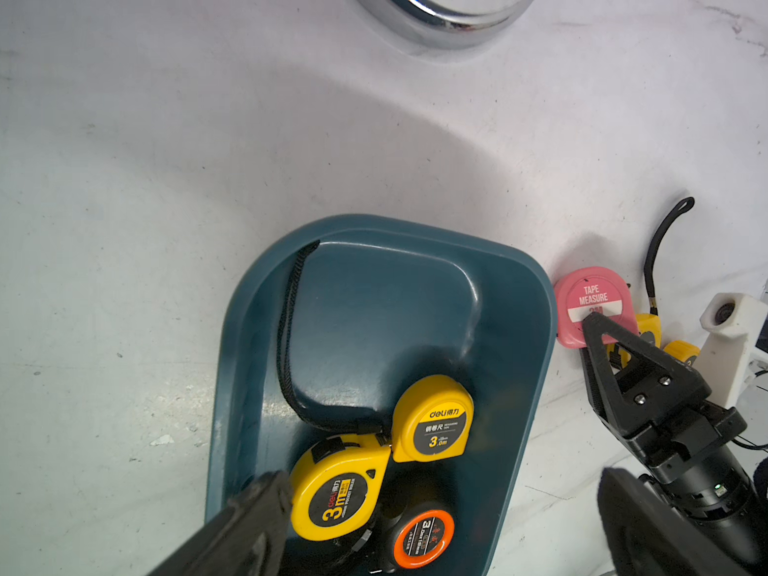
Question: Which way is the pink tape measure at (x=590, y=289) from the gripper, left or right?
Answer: Confirmed: right.

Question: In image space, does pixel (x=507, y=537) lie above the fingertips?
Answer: No.

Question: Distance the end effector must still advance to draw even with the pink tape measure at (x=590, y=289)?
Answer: Roughly 17.5cm.

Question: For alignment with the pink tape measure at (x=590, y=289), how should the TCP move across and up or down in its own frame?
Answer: It's 12.8cm to the right and 2.8cm down in the gripper's frame.

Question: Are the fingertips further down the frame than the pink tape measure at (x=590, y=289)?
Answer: Yes.

